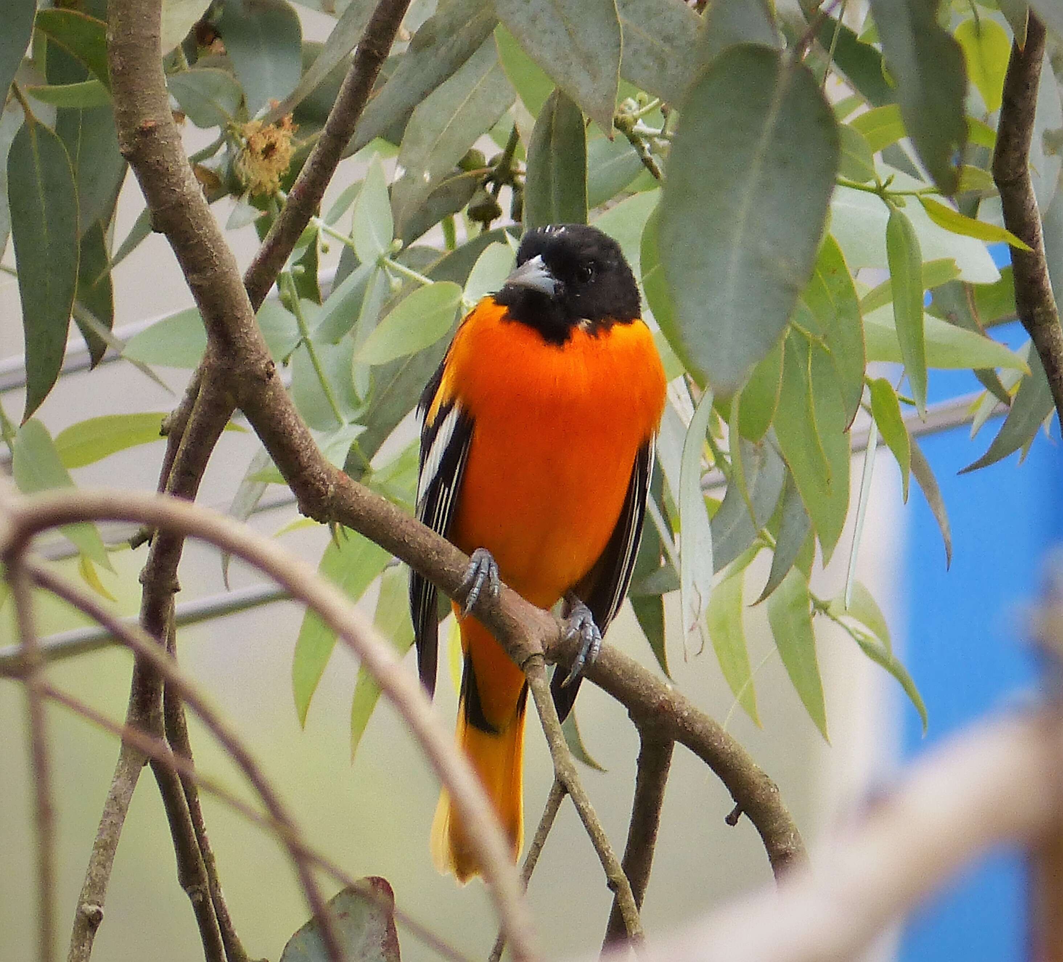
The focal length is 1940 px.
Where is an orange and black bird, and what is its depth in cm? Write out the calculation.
Location: (532, 485)
Edge pixels: (463, 878), (580, 224)
Size in the image = sqrt((580 - 463)**2 + (878 - 224)**2) = 664 px
Physical size ~ 17.0 cm
Depth = focal length * physical size / size in the image = 1940 * 17.0 / 664 = 49.7 cm
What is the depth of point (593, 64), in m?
0.312
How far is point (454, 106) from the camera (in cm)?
40.3
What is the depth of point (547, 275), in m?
0.501
